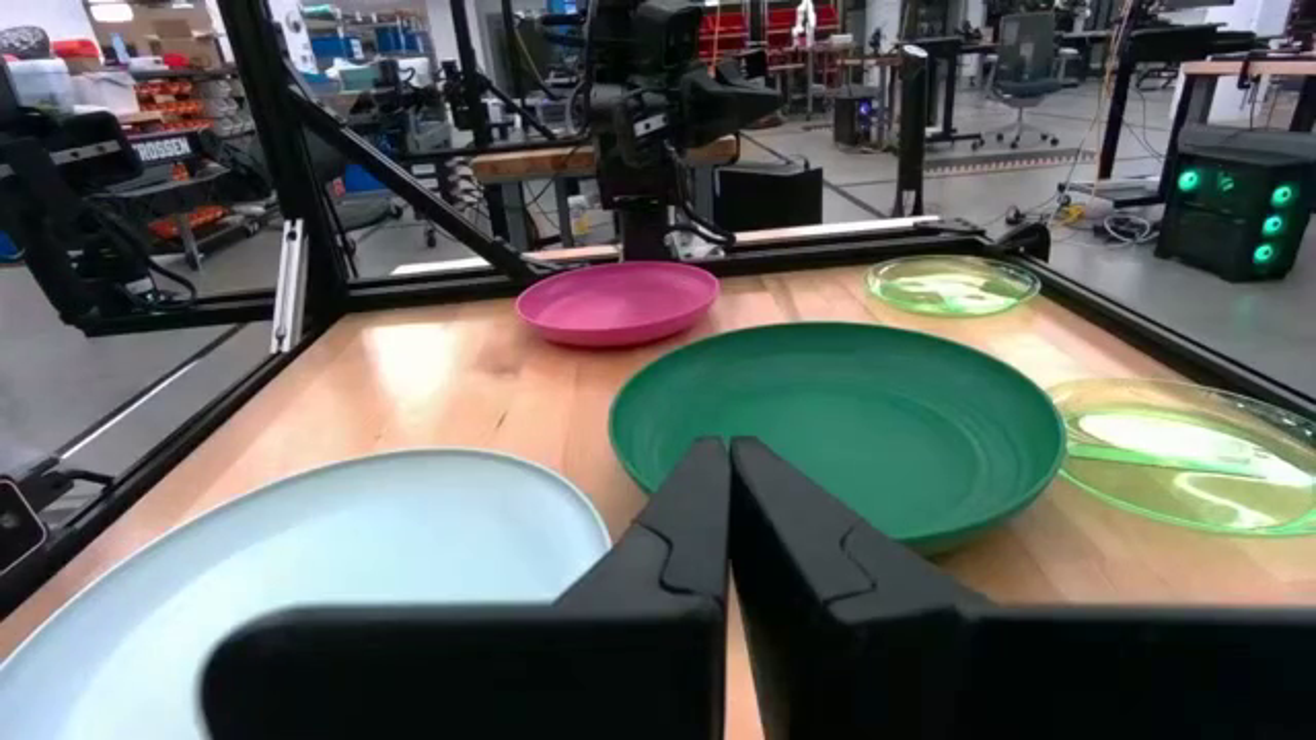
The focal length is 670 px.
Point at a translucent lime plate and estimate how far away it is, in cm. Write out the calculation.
Position in the image: (942, 284)
Opposite edges: (868, 285), (1039, 285)
Size in pixels = 1039 − 868 = 171 px
True size ≈ 15.4 cm
Distance = focal length × true size ÷ size in pixels = 670 × 15.4 ÷ 171 = 60.3 cm
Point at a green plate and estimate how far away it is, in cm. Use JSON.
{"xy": [907, 420], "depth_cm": 43.0}
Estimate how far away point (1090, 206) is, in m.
3.90
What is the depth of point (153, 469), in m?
0.45
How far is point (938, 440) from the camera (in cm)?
40.7
